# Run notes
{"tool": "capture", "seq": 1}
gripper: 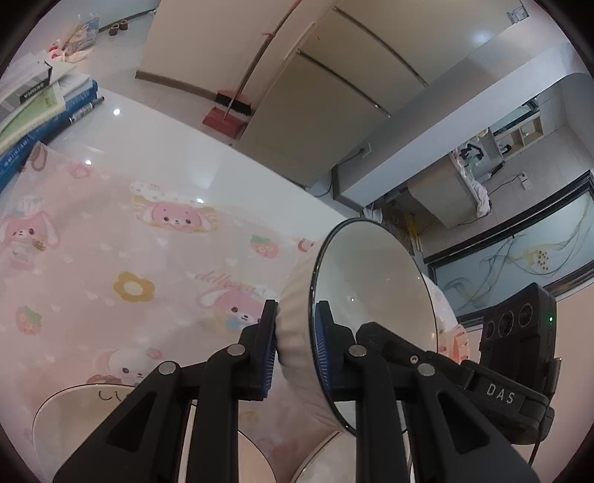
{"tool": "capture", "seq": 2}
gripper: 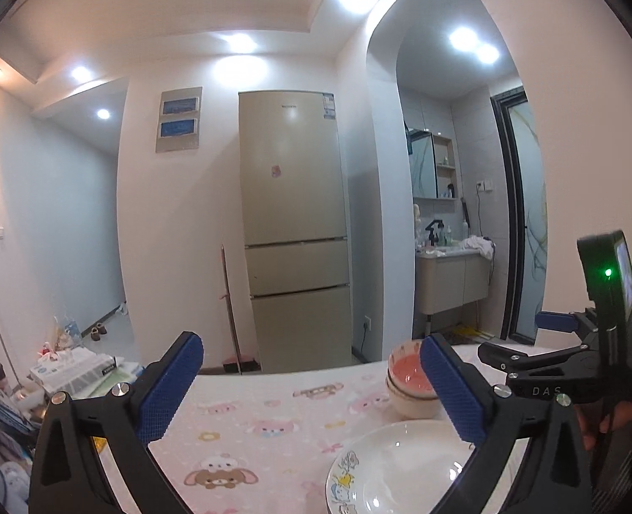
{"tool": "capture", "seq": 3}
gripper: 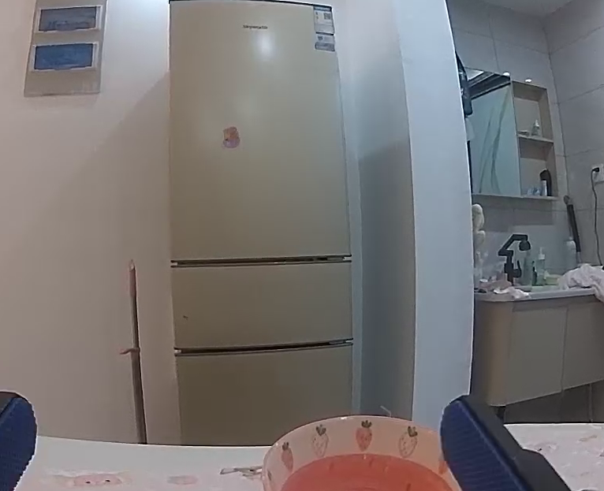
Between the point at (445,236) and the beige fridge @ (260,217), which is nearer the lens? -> the beige fridge @ (260,217)
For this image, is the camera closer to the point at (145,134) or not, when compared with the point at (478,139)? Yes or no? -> yes
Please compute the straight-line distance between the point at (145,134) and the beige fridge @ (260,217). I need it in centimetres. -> about 72.9 cm
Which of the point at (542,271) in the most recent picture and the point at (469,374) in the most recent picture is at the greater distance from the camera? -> the point at (542,271) in the most recent picture
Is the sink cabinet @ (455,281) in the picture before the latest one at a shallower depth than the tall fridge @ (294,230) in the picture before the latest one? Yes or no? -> no
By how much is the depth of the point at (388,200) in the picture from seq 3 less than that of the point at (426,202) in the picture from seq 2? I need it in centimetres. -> 28.2 cm
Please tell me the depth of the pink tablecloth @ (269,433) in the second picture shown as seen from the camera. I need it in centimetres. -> about 33.0 cm
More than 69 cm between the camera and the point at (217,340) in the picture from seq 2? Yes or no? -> yes
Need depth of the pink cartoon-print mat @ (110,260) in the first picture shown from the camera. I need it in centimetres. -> about 14.2 cm
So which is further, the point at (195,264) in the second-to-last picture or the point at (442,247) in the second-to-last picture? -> the point at (442,247) in the second-to-last picture
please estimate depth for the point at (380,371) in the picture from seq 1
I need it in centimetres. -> about 6.1 cm
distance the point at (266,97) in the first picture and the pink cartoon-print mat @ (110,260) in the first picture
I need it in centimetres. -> about 97.1 cm
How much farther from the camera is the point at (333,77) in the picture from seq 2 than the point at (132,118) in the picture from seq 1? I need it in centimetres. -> 155.5 cm
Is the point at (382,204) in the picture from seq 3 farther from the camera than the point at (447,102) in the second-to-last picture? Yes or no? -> no
